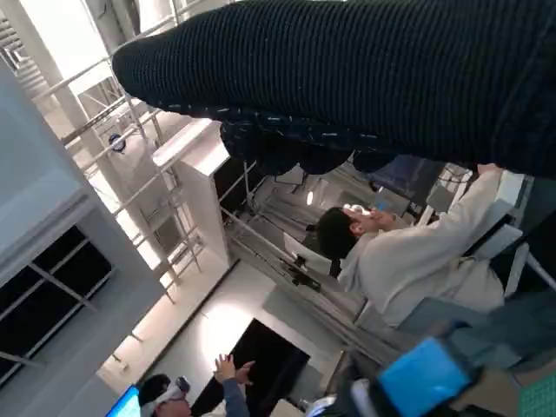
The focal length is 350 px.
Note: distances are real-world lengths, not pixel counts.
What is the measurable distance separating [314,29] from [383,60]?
0.016m

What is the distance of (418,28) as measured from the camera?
6.3cm

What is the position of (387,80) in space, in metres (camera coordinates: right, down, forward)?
(0.021, -0.024, 0.067)

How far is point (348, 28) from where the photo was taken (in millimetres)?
68

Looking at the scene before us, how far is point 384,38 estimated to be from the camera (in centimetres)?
6.6

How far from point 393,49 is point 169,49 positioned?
0.172 ft

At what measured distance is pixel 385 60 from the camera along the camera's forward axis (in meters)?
0.066

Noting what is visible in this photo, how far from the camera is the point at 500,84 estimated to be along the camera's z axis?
5.8 centimetres

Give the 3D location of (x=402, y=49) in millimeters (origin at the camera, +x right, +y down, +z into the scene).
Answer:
(23, -29, 64)

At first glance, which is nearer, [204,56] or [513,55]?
[513,55]

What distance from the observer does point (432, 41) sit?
2.44 inches

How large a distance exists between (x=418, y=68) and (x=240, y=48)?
0.038 metres

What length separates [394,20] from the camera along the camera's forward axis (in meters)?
0.065

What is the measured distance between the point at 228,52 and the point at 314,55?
0.020 meters

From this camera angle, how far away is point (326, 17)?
0.233 ft
